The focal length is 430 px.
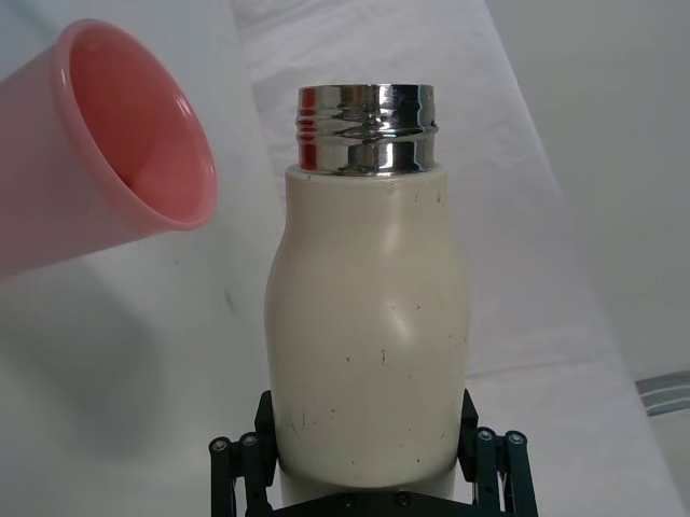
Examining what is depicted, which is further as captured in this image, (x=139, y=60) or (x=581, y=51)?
(x=581, y=51)

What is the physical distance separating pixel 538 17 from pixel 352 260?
77.4 centimetres

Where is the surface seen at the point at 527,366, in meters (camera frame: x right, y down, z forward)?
(0.196, 0.112, 0.467)

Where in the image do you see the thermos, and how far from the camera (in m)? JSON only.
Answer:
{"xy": [367, 335], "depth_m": 0.113}

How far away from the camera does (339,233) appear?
0.366ft

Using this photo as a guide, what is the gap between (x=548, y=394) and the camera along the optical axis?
458 millimetres

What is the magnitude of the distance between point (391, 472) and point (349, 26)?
0.59m

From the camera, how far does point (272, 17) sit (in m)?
0.60

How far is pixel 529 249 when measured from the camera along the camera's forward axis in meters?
0.48

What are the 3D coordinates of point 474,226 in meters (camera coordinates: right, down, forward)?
(0.147, -0.046, 0.500)

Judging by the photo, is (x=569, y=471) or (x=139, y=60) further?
(x=569, y=471)

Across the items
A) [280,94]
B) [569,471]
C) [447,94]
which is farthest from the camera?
[280,94]

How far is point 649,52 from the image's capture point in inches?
25.62

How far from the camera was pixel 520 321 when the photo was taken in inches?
18.69

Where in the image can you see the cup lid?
(104, 150)

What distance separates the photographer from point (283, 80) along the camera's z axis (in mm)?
586

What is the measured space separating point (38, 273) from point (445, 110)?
47.6 cm

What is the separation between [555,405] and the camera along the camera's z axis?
1.493 ft

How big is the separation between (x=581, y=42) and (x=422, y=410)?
76.4 cm
